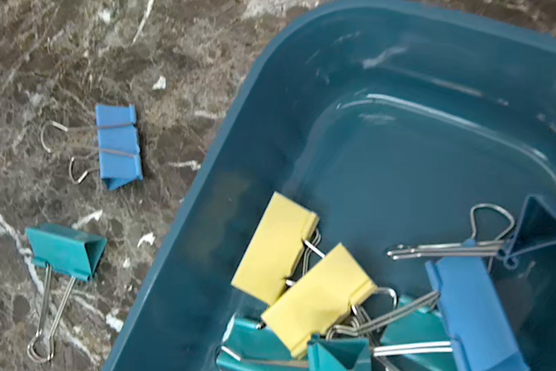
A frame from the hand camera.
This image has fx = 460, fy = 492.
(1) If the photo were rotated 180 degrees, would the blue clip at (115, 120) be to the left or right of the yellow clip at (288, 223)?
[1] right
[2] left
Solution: 1
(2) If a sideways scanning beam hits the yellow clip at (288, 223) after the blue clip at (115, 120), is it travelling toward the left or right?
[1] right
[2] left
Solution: 1
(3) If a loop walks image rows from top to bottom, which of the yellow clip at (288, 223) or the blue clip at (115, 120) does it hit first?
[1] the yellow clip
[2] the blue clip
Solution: 2
